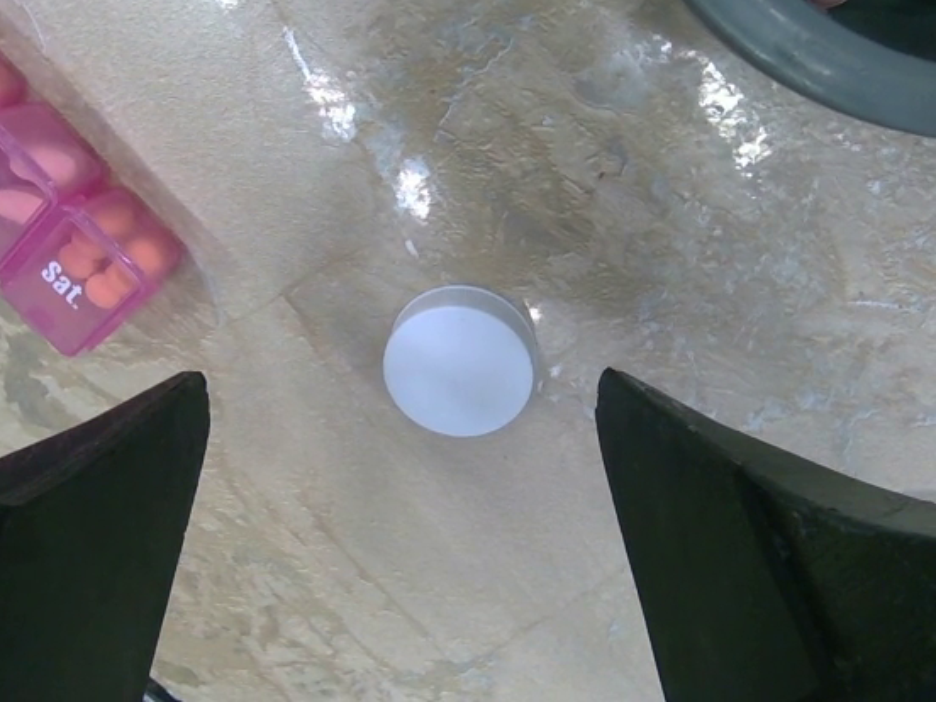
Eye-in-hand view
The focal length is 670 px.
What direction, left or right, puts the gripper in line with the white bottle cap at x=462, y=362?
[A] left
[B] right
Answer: B
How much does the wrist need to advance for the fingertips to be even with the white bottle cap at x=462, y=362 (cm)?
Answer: 1.5 cm
